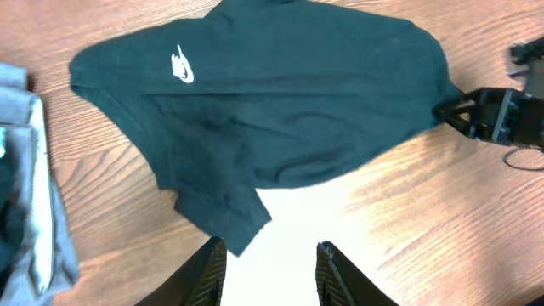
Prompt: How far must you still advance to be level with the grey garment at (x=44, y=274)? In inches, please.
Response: 5.8 in.

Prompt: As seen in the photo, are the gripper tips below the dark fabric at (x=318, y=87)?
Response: Yes.

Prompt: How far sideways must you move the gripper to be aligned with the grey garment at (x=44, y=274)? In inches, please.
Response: Left by 10.2 in.

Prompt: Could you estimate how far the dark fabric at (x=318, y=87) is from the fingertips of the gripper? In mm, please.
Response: 343 mm.

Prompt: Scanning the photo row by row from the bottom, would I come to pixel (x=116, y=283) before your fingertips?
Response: Yes.

